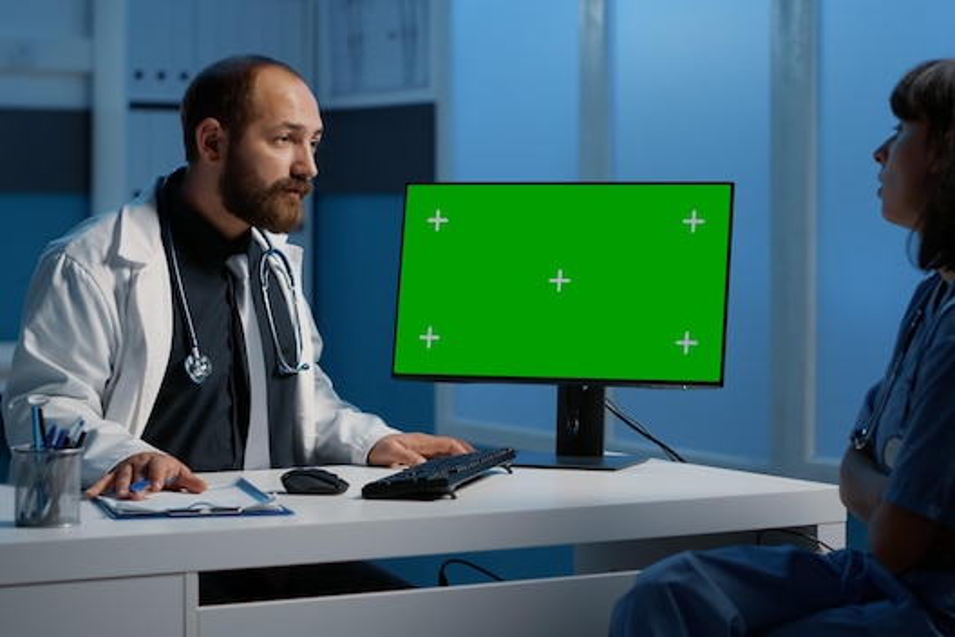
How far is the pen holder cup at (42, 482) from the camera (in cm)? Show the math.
Opposite edges: (46, 449), (46, 527)
Physical size ~ 8.6 cm
Apparent size = 527 - 449 = 78 px
Focal length ~ 1590 px
Distance from the camera = focal length * physical size / apparent size = 1590 * 8.6 / 78 = 175.3 cm
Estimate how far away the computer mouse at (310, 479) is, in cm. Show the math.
Opposite edges: (280, 482), (349, 483)
Physical size ~ 8.8 cm
Apparent size = sqrt((349 - 280)**2 + (483 - 482)**2) = 69 px
Distance from the camera = focal length * physical size / apparent size = 1590 * 8.8 / 69 = 202.8 cm
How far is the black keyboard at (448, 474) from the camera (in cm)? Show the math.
Opposite edges: (361, 493), (512, 466)
Physical size ~ 19.3 cm
Apparent size = sqrt((512 - 361)**2 + (493 - 466)**2) = 153 px
Distance from the camera = focal length * physical size / apparent size = 1590 * 19.3 / 153 = 200.6 cm
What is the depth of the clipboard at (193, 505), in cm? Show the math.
Opposite edges: (95, 500), (275, 496)
Physical size ~ 21.1 cm
Apparent size = sqrt((275 - 95)**2 + (500 - 496)**2) = 180 px
Distance from the camera = focal length * physical size / apparent size = 1590 * 21.1 / 180 = 186.4 cm
